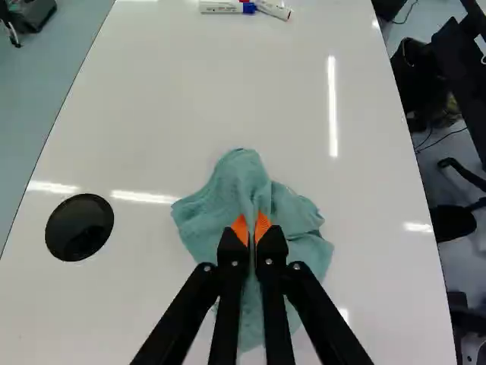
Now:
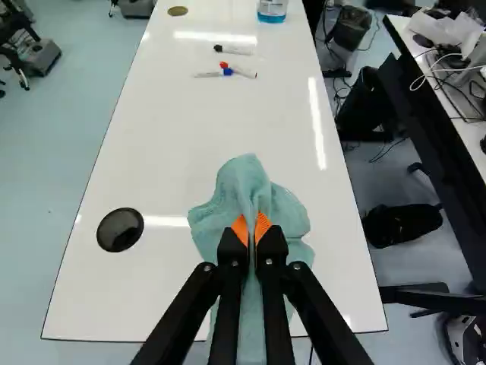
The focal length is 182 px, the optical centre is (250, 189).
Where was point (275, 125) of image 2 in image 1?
[314, 88]
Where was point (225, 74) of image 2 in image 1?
[244, 11]
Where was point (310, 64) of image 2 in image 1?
[362, 9]
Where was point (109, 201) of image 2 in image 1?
[67, 182]
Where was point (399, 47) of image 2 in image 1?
[465, 6]
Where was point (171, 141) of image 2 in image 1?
[163, 100]
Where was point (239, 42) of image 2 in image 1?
out of view
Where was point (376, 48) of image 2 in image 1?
[415, 21]
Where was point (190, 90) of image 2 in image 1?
[195, 30]
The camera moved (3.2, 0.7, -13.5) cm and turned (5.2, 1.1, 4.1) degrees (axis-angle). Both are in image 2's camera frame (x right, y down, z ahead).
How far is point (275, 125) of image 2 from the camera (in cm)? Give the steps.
Match in image 1: (314, 88)
Lens distortion: small
Without the rotation = (314, 88) rotated by (-5.2, -1.1, -4.1) degrees = (301, 105)
Shift in x = 301 − 275 = 26 px
Pixels from centre = 301 − 250 = 51 px
Depth = (focal length × move right − pixels from centre × move ahead) / shift = (182 × 3.2 − 51 × (-13.5)) / 26 = (582.4 − (-688.5)) / 26 = 1270.9 / 26 = 48.9 cm
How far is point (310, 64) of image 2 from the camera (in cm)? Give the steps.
Match in image 1: (362, 9)
Lens distortion: too large to triangulate
Depth ≈ 59.7 cm
